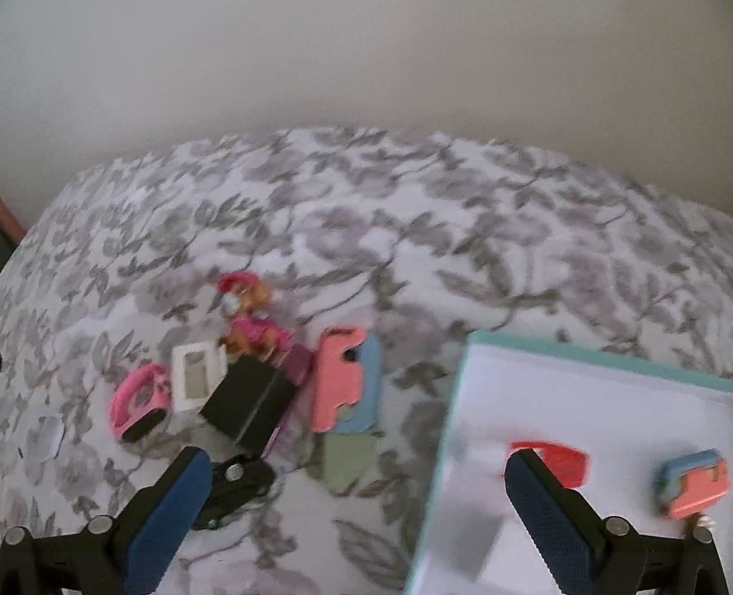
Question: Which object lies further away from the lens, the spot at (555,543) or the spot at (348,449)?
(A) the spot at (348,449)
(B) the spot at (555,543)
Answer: A

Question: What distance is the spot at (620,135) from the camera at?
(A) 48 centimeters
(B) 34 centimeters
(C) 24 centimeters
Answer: B

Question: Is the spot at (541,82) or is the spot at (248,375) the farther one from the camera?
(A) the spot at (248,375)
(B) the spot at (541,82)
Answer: B

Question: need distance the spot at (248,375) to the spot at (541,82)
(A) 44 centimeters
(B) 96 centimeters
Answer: A

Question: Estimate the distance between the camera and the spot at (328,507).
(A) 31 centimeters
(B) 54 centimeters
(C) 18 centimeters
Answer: C

